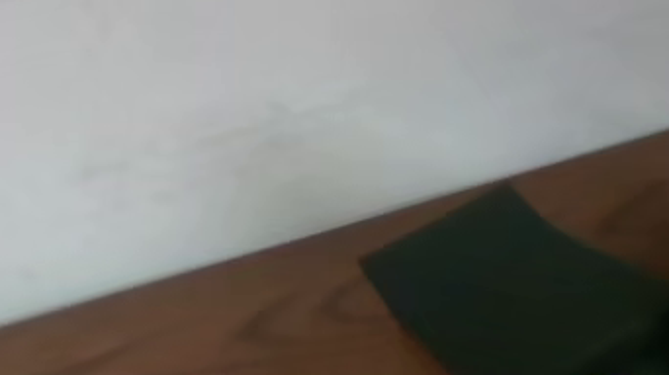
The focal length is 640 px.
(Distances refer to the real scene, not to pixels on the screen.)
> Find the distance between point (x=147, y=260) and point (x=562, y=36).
It comes to 52.3 centimeters.
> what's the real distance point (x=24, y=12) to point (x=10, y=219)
Estimated: 23.8 centimeters.
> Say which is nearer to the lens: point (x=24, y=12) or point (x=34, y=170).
Point (x=24, y=12), I think.
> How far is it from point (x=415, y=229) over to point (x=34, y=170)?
Estimated: 41.5 centimeters.
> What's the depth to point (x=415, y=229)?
It's roughly 73.5 centimeters from the lens.
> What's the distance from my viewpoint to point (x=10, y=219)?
The camera is 67.1 centimeters from point (x=10, y=219).
